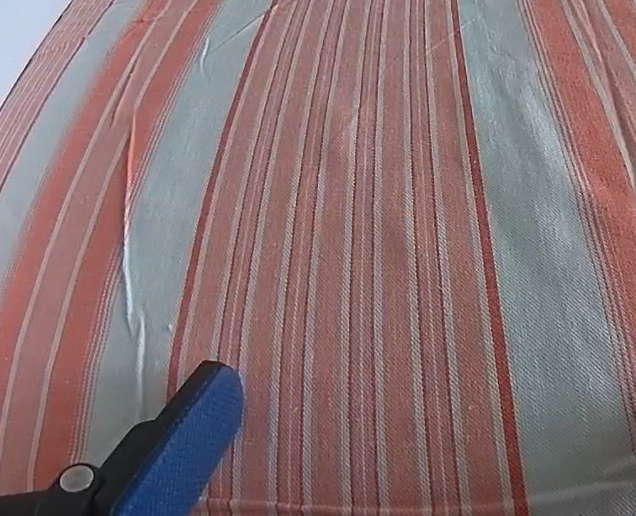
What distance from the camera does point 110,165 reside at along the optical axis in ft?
0.581

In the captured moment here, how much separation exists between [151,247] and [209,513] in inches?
3.08

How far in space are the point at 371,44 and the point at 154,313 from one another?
0.396ft

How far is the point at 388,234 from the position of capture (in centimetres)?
13.4

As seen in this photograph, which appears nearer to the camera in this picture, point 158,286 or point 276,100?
point 158,286

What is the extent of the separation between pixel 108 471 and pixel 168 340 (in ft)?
0.186

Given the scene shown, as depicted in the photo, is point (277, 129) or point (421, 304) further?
point (277, 129)

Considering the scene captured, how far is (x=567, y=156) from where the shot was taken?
0.133 meters

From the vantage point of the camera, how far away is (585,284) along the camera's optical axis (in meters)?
0.113

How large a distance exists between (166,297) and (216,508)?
0.191ft

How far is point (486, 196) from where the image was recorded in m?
0.133

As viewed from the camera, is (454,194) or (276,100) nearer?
(454,194)

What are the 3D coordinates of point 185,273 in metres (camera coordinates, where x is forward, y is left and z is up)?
(0.144, 0.038, -0.005)

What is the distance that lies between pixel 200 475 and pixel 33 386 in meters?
0.074

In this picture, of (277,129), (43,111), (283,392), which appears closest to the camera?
(283,392)

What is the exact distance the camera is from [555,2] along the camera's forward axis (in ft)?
0.573

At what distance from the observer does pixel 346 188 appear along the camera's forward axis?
0.146 metres

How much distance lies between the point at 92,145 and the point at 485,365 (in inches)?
6.36

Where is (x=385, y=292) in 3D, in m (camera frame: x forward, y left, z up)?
(0.126, -0.016, -0.008)

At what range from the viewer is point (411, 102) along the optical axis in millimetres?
158

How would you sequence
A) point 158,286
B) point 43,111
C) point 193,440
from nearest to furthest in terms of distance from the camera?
1. point 193,440
2. point 158,286
3. point 43,111

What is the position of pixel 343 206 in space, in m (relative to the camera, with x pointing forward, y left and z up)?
(0.143, -0.007, 0.014)

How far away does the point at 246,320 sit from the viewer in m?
0.131
